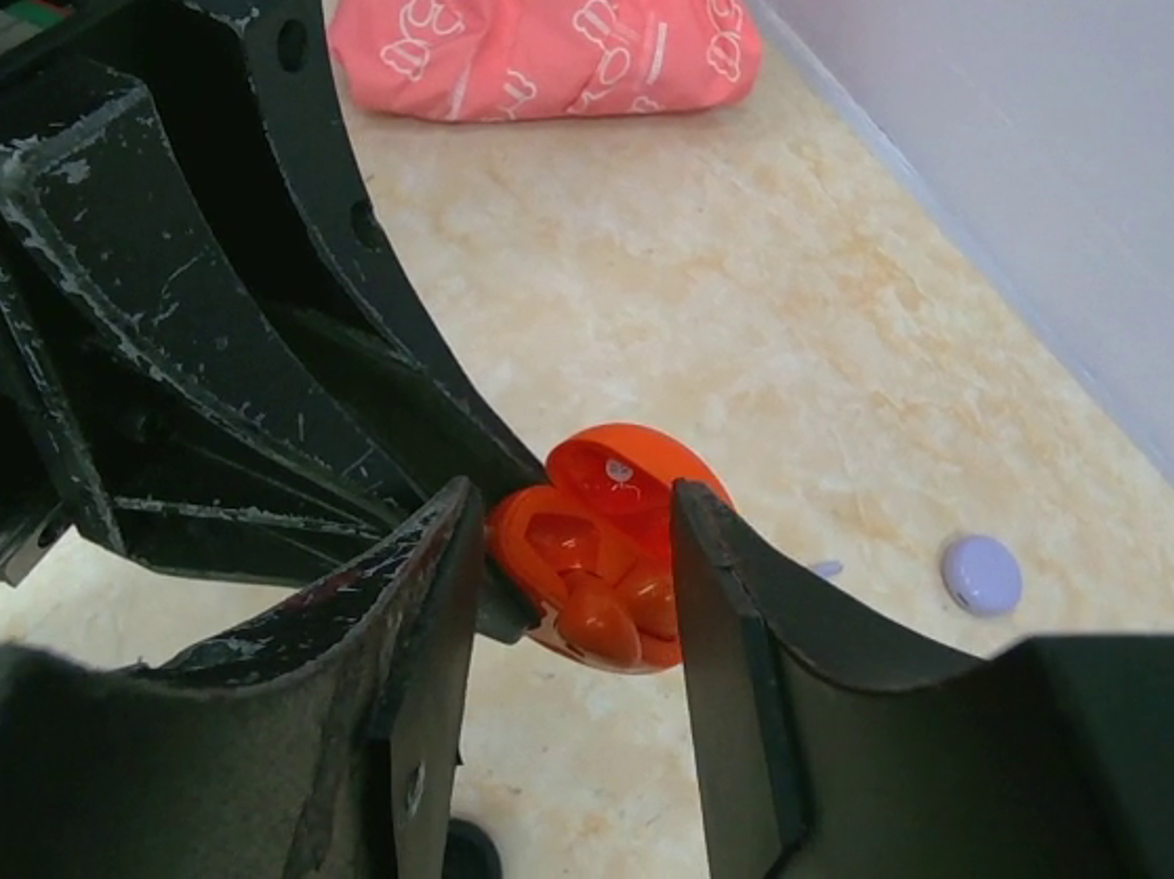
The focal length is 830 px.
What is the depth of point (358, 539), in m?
0.151
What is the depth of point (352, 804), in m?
0.070
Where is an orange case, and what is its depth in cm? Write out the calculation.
Location: (581, 541)
Edges: (564, 655), (635, 425)
Apparent span = √((635 - 564)² + (655 - 425)²) = 241 px
True span ≈ 4.9 cm
Depth = focal length · true span / apparent span = 830 · 4.9 / 241 = 16.9 cm
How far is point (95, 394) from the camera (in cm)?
12.2
